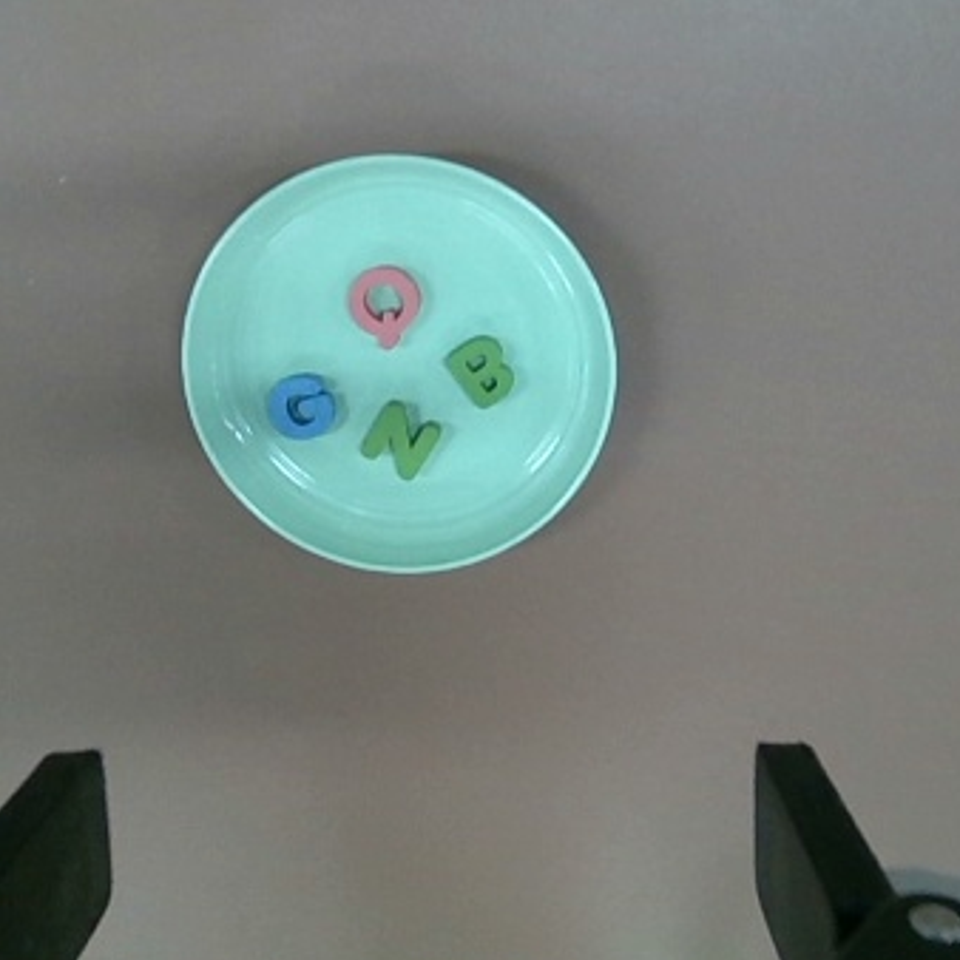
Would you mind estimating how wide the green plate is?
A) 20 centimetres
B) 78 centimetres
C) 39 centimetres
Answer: A)
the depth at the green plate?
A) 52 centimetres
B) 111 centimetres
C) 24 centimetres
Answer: A)
